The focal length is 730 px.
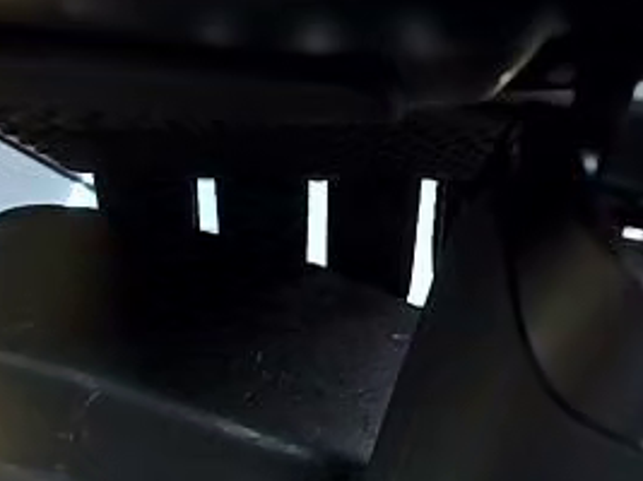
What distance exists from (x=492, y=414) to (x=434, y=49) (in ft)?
0.118

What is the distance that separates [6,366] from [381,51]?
0.066 metres

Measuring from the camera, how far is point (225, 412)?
9.4 cm

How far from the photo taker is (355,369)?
0.339ft

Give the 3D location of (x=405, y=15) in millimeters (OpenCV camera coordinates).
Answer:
(7, -17, 59)

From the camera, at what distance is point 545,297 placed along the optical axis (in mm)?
66

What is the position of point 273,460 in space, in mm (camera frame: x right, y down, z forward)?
(-6, 29, 94)

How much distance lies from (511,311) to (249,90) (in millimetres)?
32

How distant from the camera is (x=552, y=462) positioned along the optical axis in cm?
6.9

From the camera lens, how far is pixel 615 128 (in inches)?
2.56

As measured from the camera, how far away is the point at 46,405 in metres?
0.096

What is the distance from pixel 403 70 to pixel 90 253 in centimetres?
6.5

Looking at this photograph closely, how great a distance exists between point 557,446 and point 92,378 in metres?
0.059

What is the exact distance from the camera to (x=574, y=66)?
0.066 metres

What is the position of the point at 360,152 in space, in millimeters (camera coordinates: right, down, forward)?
(5, -10, 88)

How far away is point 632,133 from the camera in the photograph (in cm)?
6.5

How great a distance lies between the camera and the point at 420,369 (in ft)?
0.266
